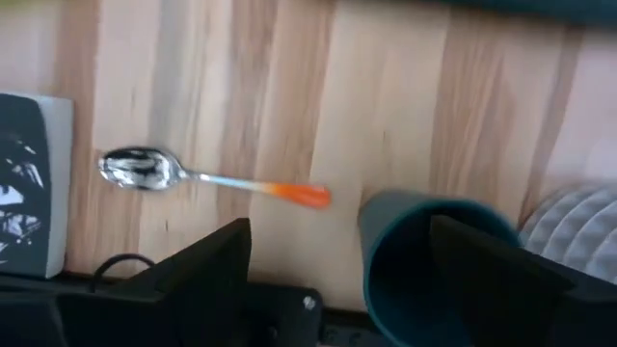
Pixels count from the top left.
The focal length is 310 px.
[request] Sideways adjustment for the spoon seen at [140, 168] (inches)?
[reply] Left: 6 inches.
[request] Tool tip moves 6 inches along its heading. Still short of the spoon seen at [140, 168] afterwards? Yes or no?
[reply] No.
